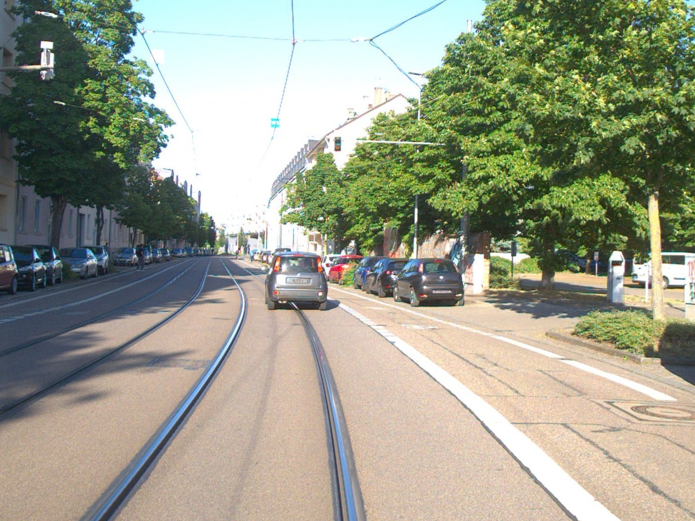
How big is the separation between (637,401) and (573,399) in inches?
27.9

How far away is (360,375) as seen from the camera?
995 centimetres

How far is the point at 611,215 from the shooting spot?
2666 cm

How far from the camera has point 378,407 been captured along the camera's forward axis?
25.6 feet

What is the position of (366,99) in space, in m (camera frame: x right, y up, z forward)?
(1.81, 15.04, 75.90)

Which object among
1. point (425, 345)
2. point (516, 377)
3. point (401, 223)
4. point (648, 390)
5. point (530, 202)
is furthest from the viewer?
point (401, 223)

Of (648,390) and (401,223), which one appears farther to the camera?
(401,223)

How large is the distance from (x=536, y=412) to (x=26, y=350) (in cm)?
762

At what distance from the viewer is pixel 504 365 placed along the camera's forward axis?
10877 mm

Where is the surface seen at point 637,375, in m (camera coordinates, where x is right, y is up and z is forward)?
(3.86, -1.46, 10.32)

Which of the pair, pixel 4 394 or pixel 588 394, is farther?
pixel 588 394

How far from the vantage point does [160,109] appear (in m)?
36.9

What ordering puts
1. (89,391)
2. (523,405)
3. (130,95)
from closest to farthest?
(523,405) → (89,391) → (130,95)

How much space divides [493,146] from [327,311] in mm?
8852

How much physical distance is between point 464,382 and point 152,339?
603 cm

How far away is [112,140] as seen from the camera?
32.8 metres

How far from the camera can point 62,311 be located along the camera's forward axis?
60.0 ft

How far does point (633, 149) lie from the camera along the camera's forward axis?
11.9 meters

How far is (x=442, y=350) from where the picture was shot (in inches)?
485

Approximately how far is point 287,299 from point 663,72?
36.3 ft

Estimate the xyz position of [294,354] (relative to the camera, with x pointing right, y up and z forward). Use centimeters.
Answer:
(-80, -135, 1181)

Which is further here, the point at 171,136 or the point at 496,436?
the point at 171,136

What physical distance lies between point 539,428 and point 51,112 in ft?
93.6
